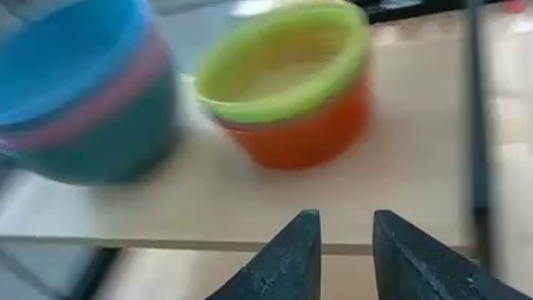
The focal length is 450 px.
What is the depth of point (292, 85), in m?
0.348
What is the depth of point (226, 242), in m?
0.277
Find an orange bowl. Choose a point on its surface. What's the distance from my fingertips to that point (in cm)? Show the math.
Where the fingertips would meet: pixel (348, 229), depth ~ 11.0 cm
Orange bowl: pixel (294, 143), depth ~ 27.5 cm
Ahead = object depth - fingertip depth = 27.5 - 11.0 = 16.5 cm
Right of the fingertips ~ -1.7 cm
Down from the fingertips ~ -2.3 cm
Distance = sqrt(ahead**2 + right**2 + down**2) = sqrt(16.5**2 + (-1.7)**2 + (-2.3)**2) = 16.7 cm
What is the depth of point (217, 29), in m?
3.172
